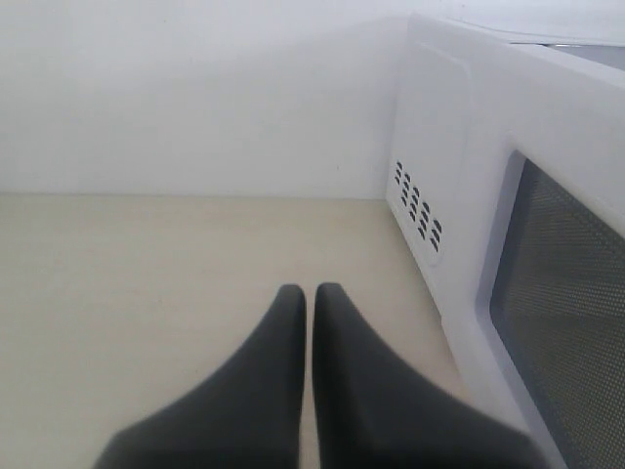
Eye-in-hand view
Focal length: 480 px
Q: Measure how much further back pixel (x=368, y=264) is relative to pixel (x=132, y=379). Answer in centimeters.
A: The difference in camera distance, pixel (x=368, y=264) minus pixel (x=132, y=379), is 16.7 cm.
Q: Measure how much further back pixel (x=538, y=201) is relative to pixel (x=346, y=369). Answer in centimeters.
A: The difference in camera distance, pixel (x=538, y=201) minus pixel (x=346, y=369), is 21.1 cm.
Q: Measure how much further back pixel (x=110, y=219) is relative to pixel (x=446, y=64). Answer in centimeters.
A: The difference in camera distance, pixel (x=110, y=219) minus pixel (x=446, y=64), is 18.0 cm.
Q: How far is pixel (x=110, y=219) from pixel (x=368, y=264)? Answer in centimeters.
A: The segment joining pixel (x=110, y=219) and pixel (x=368, y=264) has a length of 33.1 cm.
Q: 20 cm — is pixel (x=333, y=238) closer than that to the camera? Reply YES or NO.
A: NO
